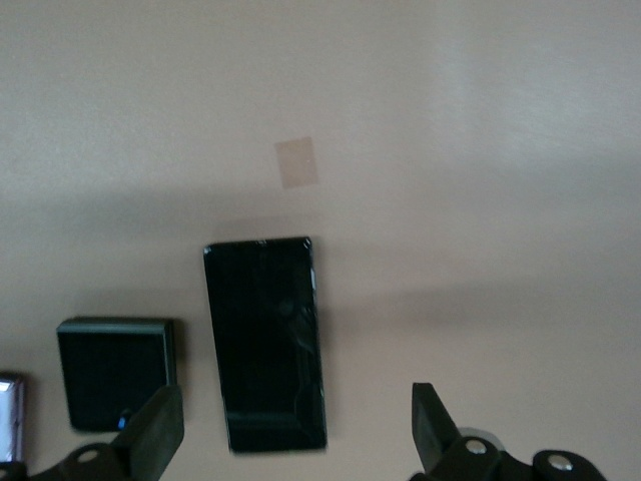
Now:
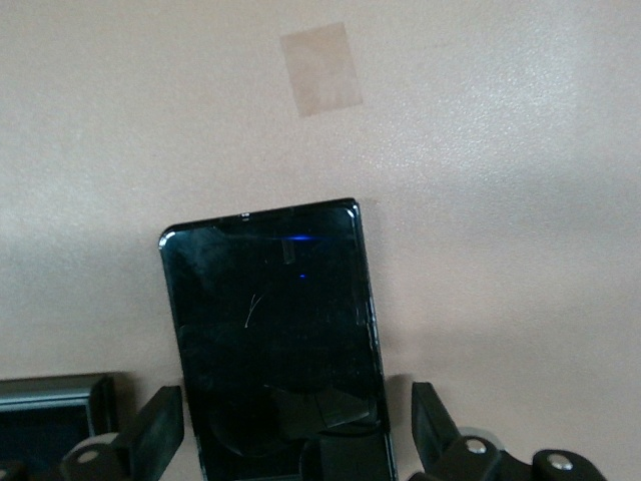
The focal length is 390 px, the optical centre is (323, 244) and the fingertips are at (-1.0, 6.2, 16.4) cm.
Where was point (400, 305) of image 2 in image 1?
[334, 296]
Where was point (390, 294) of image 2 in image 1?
[328, 289]
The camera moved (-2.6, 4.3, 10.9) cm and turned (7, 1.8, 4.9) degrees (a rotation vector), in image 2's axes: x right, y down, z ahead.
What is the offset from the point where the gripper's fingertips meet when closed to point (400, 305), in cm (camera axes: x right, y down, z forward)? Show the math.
Match in image 1: (334, 296)
Lens distortion: small
With the camera's turn undone = (334, 296) rotated by (-7, -1.8, -4.9) degrees = (328, 345)
Parallax in x = 328 − 400 = -72 px
Pixels from centre = 328 − 323 = 5 px
Depth = (focal length × move right − pixels from centre × move ahead) ÷ parallax = (390 × (-2.6) − 5 × 10.9) ÷ (-72) = (-1014 − 54.5) ÷ (-72) = -1068.5 ÷ (-72) = 14.8 cm
Right of the camera = (x − centre x) × depth ÷ focal length = (400 − 323) × 14.8 ÷ 390 = 2.9 cm
Down from the camera = (y − centre y) × depth ÷ focal length = (305 − 244) × 14.8 ÷ 390 = 2.3 cm
From the fingertips = (right, down, depth) − fingertips = (2.9, 2.3, 14.8) − (-1.0, 6.2, 16.4) = (3.9, -3.9, -1.6) cm
Between the fingers? no
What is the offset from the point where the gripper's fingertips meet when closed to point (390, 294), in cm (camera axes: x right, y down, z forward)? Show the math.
Match in image 1: (328, 289)
Lens distortion: small
With the camera's turn undone = (328, 289) rotated by (-7, -1.8, -4.9) degrees = (322, 338)
Parallax in x = 322 − 390 = -68 px
Pixels from centre = 322 − 323 = -1 px
Depth = (focal length × move right − pixels from centre × move ahead) ÷ parallax = (390 × (-2.6) − (-1) × 10.9) ÷ (-68) = (-1014 − (-10.9)) ÷ (-68) = -1003.1 ÷ (-68) = 14.8 cm
Right of the camera = (x − centre x) × depth ÷ focal length = (390 − 323) × 14.8 ÷ 390 = 2.5 cm
Down from the camera = (y − centre y) × depth ÷ focal length = (294 − 244) × 14.8 ÷ 390 = 1.9 cm
From the fingertips = (right, down, depth) − fingertips = (2.5, 1.9, 14.8) − (-1.0, 6.2, 16.4) = (3.5, -4.3, -1.6) cm
Between the fingers? no
